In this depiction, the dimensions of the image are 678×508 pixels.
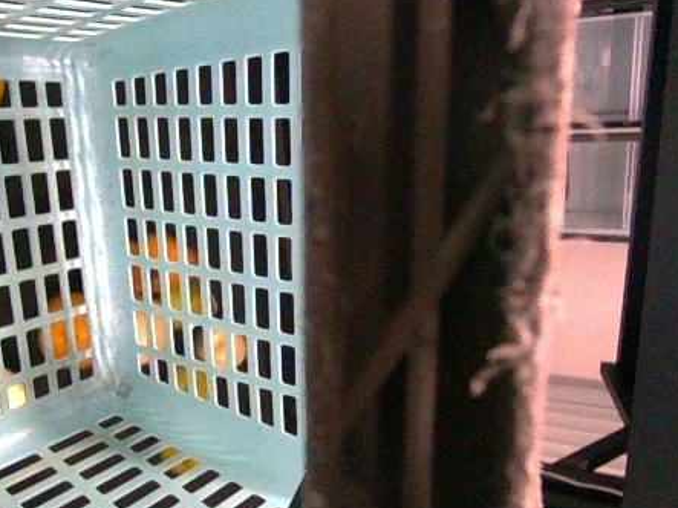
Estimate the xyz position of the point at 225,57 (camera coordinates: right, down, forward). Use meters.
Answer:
(-0.052, -0.090, 0.281)

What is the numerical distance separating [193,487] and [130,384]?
0.270 ft

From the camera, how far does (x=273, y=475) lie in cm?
31.2

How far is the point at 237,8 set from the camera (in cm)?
26.2

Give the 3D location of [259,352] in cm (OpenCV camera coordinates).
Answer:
(-4.1, 5.0, 30.9)

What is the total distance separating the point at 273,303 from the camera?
0.298 metres

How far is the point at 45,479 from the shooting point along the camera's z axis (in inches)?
11.97

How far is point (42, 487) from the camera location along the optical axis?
0.299 m

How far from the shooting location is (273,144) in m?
0.279

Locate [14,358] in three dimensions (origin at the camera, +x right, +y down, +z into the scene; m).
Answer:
(-0.173, 0.056, 0.320)

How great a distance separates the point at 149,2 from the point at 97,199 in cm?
12.6

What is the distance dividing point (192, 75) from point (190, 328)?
0.130 meters

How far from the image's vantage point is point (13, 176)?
30.6 centimetres

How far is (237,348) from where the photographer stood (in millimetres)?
317

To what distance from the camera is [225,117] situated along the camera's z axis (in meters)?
0.290

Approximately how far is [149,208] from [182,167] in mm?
62

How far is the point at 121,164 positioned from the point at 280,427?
164 millimetres

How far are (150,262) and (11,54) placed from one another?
12.2 cm
